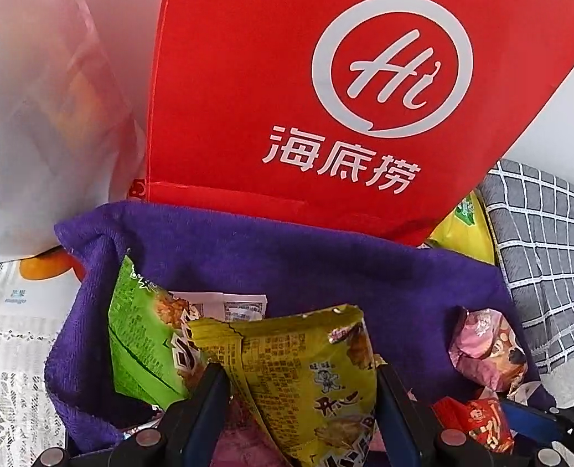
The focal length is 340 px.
Prompt: Range to pixel <368, 319> (centimeters)?
Response: Around 23.2 centimetres.

Prompt: Please report the distance between the lens and pixel <346, 112>. Report lengths in centimeters.
Response: Somewhere near 16.7 centimetres.

Prompt: Please estimate how far pixel <14, 368> lies from pixel <368, 319>. Report lengths in centimeters.
Response: roughly 23.6 centimetres

Prompt: I'm checking: pixel <257, 0> further than 20 centimetres from the camera?
Response: Nope

Prompt: Work out how far pixel <236, 378> is from the camera's viewpoint. Report lengths in centimeters.
Response: Its depth is about 10.5 centimetres.

Prompt: For this image, is pixel <257, 13> less than 20 centimetres away from the camera?
Response: Yep

Prompt: depth of pixel <14, 368>
Report lengths in centimeters.
Response: 13.5 centimetres from the camera.

Prompt: Determine the distance from pixel <101, 117> to pixel <257, 13>. Report lengths in centimeters.
Response: 10.8 centimetres or so.

